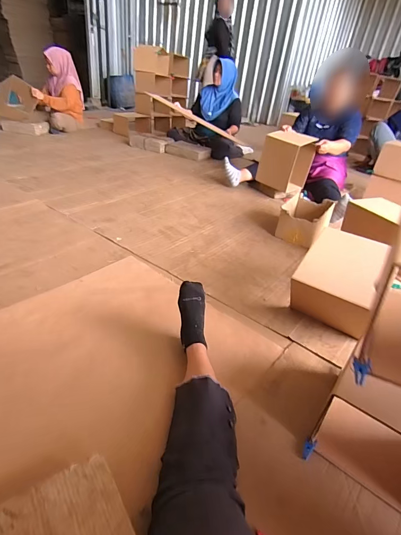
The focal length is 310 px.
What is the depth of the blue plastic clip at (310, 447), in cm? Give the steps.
Edges: (312, 438), (304, 460)
Real span ≈ 5.0 cm
Span in pixels = √((312 − 304)² + (460 − 438)²) = 23 px
Distance = focal length × real span ÷ span in pixels = 310 × 5.0 ÷ 23 = 67.4 cm
